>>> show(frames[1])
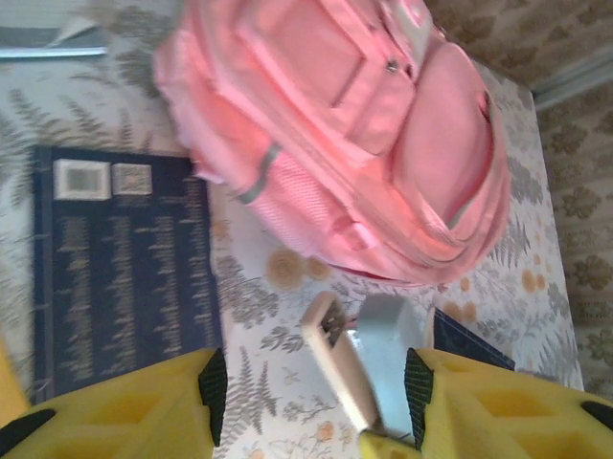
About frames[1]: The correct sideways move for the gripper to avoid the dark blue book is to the right.
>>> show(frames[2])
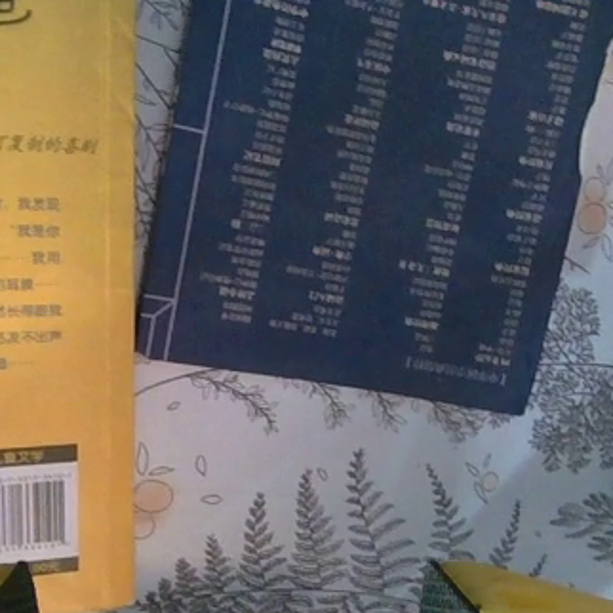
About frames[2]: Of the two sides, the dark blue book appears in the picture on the right.
